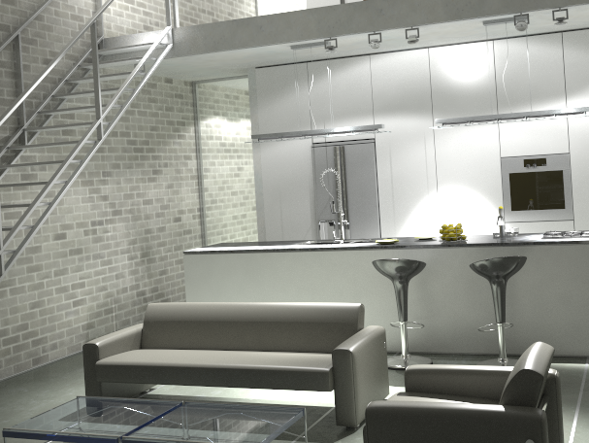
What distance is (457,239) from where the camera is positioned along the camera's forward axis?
315 inches

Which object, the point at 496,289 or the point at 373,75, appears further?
the point at 373,75

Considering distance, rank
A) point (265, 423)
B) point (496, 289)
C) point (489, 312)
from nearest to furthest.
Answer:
point (265, 423)
point (496, 289)
point (489, 312)

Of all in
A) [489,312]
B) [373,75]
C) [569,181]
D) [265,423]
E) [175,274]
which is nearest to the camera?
[265,423]

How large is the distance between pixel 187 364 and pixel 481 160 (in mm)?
4690

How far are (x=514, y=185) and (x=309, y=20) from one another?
2855 mm

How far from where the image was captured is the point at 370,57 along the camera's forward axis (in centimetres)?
976

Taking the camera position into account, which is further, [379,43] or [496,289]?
[379,43]

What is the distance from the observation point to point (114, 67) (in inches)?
373

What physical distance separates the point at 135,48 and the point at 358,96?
2609 mm

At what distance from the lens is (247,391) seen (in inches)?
268

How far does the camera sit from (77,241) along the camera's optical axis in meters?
8.82

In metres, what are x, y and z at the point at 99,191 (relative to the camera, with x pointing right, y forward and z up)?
(-2.11, 9.22, 0.32)

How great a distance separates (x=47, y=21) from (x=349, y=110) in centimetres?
351

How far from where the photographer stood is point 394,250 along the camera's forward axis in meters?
7.86

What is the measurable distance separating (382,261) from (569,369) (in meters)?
1.68

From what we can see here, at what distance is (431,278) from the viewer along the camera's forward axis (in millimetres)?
7760

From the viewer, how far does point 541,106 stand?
914cm

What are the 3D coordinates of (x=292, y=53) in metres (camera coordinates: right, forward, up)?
(-0.02, 9.37, 1.84)

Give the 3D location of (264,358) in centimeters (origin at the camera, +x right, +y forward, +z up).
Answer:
(-21, 600, -95)

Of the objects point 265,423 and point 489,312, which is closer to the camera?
point 265,423

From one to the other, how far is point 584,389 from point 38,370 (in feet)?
15.7

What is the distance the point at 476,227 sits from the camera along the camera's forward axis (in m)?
9.47
